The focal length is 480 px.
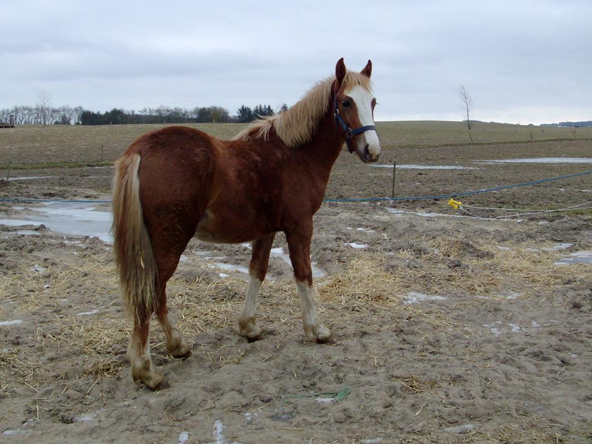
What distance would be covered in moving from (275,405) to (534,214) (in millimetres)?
8176

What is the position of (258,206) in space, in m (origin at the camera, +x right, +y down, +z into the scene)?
(-0.31, -0.13, 3.87)

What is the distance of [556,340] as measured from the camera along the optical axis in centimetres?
412

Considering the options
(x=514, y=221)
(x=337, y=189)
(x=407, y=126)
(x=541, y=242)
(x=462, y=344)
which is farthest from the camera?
(x=407, y=126)

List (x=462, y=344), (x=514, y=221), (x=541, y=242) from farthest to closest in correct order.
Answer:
1. (x=514, y=221)
2. (x=541, y=242)
3. (x=462, y=344)

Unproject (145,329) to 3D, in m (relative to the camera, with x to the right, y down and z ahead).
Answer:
(-1.07, 0.76, 3.40)

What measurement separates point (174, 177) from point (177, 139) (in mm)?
318

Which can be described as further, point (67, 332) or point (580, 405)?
point (67, 332)

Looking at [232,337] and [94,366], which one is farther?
[232,337]

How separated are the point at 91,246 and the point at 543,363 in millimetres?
5901

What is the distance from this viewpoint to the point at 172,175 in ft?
10.9

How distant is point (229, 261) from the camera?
264 inches

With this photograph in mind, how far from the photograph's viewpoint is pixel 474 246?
277 inches

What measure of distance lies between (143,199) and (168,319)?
40.3 inches

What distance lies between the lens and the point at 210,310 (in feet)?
16.0

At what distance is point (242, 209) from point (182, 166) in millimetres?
627

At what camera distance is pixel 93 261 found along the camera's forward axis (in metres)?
6.26

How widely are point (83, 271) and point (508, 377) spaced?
4752 mm

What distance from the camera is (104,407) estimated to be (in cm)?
317

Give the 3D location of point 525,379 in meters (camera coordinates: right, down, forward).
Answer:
(1.63, 1.12, 3.48)

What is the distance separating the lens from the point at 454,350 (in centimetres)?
401

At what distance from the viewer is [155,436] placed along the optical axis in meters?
2.82
